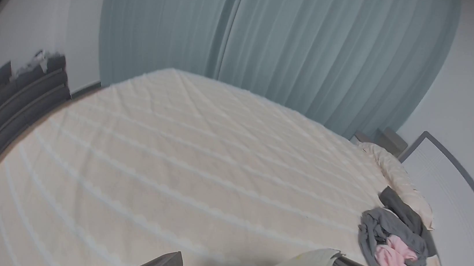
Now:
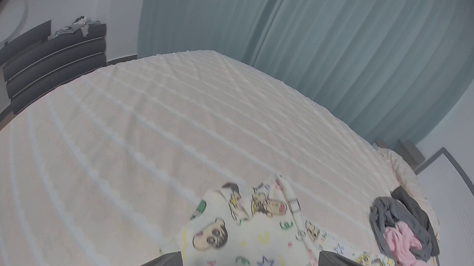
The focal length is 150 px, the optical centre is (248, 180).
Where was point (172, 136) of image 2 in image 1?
[120, 206]
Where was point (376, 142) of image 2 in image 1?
[355, 136]
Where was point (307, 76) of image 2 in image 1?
[275, 79]
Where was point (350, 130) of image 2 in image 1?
[327, 131]
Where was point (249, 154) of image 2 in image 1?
[210, 208]
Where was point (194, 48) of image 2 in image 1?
[155, 66]
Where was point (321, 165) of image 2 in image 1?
[299, 192]
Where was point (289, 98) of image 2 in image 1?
[257, 110]
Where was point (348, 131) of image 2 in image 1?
[326, 133]
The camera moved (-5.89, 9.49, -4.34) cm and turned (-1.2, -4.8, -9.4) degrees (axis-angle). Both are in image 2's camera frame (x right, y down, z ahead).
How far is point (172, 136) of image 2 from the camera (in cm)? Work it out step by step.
In image 1: (120, 206)
Lens distortion: too large to triangulate
Depth ≈ 27.8 cm
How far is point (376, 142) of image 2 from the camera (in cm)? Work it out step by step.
In image 1: (355, 136)
Lens distortion: too large to triangulate
Depth ≈ 117.8 cm
